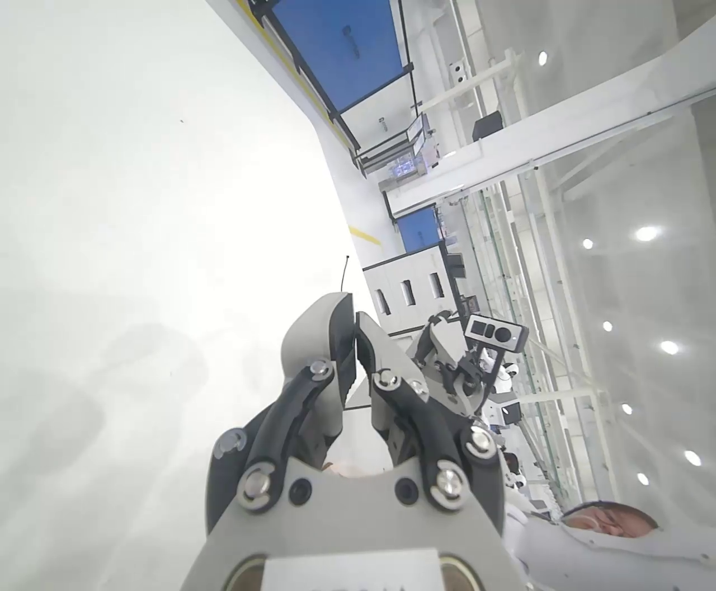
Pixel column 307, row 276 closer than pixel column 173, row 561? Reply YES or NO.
NO
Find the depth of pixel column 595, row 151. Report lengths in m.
About 2.94 m
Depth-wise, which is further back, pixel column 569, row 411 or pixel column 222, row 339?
Pixel column 569, row 411
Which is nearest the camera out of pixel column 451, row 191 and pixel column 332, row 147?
Pixel column 332, row 147
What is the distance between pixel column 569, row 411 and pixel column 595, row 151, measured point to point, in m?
About 3.82 m
